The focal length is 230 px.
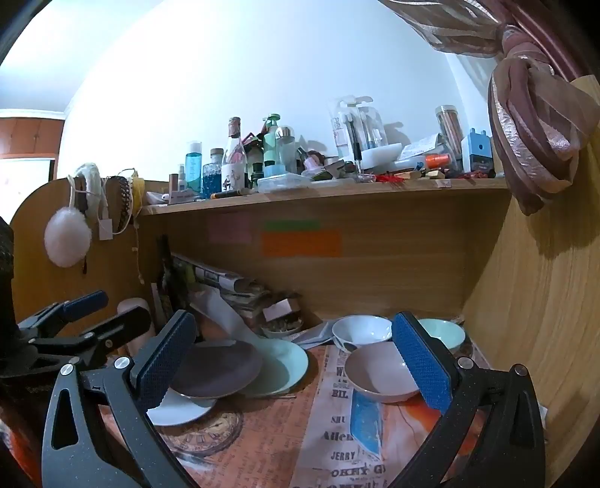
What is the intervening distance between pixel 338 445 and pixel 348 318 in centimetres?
33.1

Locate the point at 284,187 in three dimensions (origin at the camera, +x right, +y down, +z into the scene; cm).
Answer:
(-1.3, -8.9, 32.1)

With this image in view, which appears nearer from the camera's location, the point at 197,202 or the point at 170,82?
the point at 197,202

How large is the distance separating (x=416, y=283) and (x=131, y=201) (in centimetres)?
66.8

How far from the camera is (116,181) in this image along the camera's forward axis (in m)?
0.387

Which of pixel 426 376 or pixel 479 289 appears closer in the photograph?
pixel 426 376

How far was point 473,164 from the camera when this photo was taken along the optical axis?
279 mm

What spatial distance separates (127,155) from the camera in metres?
0.726

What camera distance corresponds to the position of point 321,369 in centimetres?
40.5

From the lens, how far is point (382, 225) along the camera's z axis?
19.16 inches

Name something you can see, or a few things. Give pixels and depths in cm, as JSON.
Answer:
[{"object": "dark brown plate", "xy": [215, 368], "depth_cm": 37.6}, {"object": "mint bowl", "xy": [444, 332], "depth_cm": 40.9}, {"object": "mint plate", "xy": [284, 362], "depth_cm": 42.8}, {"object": "white plate", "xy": [180, 411], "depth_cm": 26.2}, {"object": "pinkish bowl", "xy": [379, 371], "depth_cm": 36.1}]

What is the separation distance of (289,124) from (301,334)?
505 mm

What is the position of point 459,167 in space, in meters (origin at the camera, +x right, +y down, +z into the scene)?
(0.309, -0.154, 0.329)

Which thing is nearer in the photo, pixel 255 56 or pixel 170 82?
pixel 255 56

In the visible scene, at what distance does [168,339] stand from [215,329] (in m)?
0.436

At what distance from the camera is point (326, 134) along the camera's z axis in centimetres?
50.6

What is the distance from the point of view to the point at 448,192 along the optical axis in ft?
0.941

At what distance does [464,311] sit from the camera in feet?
1.362
